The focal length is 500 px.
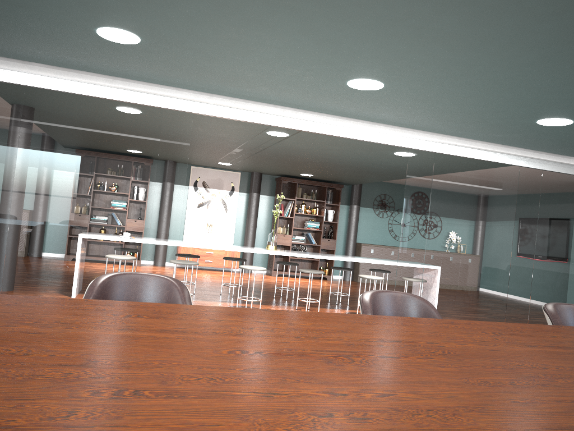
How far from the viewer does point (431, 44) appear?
2541mm

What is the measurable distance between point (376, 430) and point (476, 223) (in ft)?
14.5

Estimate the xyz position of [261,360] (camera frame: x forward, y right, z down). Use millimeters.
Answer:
(1192, -61, 346)

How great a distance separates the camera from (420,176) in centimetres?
473

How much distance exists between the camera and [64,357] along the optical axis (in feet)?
3.44

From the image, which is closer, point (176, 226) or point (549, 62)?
point (549, 62)

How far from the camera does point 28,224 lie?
379 centimetres

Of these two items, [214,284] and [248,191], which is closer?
[214,284]

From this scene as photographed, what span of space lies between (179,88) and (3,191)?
1.54 m

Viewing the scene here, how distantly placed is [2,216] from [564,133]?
4.52 metres

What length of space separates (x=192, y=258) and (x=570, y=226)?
21.3ft

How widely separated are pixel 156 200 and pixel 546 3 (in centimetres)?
304

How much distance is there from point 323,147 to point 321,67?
3027 mm

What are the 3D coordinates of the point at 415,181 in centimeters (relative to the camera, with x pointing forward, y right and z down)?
(472, 122, -32)

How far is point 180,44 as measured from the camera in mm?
2948

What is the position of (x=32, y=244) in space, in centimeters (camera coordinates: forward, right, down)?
(379, -194, 22)

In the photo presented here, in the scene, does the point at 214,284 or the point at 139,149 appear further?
the point at 214,284

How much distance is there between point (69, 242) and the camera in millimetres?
3869

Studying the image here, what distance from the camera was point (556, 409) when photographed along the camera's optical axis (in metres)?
1.05

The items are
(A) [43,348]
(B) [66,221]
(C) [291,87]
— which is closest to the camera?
(A) [43,348]

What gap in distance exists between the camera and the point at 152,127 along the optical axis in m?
4.03

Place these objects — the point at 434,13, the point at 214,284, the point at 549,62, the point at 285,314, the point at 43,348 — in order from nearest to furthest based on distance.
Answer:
the point at 43,348 → the point at 285,314 → the point at 434,13 → the point at 549,62 → the point at 214,284

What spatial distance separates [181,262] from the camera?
214 inches
